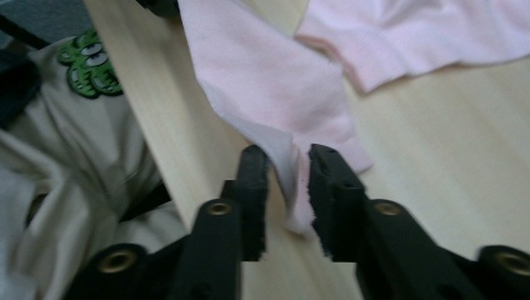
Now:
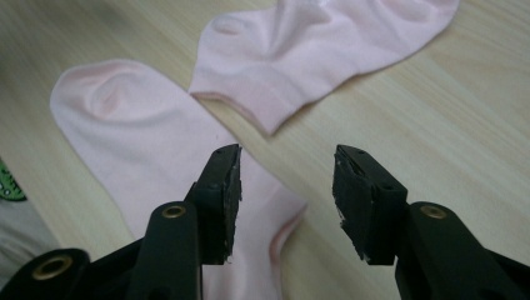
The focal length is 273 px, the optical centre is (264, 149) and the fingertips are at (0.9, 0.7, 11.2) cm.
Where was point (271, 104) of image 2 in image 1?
[373, 66]
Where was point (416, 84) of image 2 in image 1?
[510, 88]
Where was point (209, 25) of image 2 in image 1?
out of view
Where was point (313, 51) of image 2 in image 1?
[420, 31]
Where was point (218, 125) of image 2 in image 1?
[321, 69]
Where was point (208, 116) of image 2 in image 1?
[311, 58]
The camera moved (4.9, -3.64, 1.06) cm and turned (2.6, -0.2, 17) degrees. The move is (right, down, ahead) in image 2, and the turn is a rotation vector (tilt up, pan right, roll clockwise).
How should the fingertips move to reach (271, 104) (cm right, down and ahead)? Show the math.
Match in image 1: (373, 66)
Lens distortion: small
Without the rotation = (373, 66) rotated by (-2.6, 0.2, -17) degrees = (346, 51)
Disparity in x = 346 - 271 = 75 px
Pixels from centre = 346 - 264 = 82 px
Depth = (focal length × move right - pixels from centre × move ahead) / disparity = (273 × 4.9 - 82 × 1.06) / 75 = (1337.7 - 86.92) / 75 = 1250.78 / 75 = 16.7 cm
Right of the camera = (x - centre x) × depth / focal length = (271 - 264) × 16.7 / 273 = 0.4 cm
Down from the camera = (y - centre y) × depth / focal length = (104 - 149) × 16.7 / 273 = -2.8 cm
Offset = (right, down, depth) - fingertips = (0.4, -2.8, 16.7) - (0.9, 0.7, 11.2) = (-0.5, -3.5, 5.5) cm
Between the fingers? no
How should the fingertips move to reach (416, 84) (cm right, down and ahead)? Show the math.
Match in image 1: (510, 88)
Lens distortion: small
Without the rotation = (510, 88) rotated by (-2.6, 0.2, -17) degrees = (482, 32)
Disparity in x = 482 - 416 = 66 px
Pixels from centre = 482 - 264 = 218 px
Depth = (focal length × move right - pixels from centre × move ahead) / disparity = (273 × 4.9 - 218 × 1.06) / 66 = (1337.7 - 231.08) / 66 = 1106.62 / 66 = 16.8 cm
Right of the camera ≈ 9.5 cm
Down from the camera ≈ -4.1 cm
Offset = (right, down, depth) - fingertips = (9.5, -4.1, 16.8) - (0.9, 0.7, 11.2) = (8.6, -4.8, 5.6) cm
Between the fingers? no
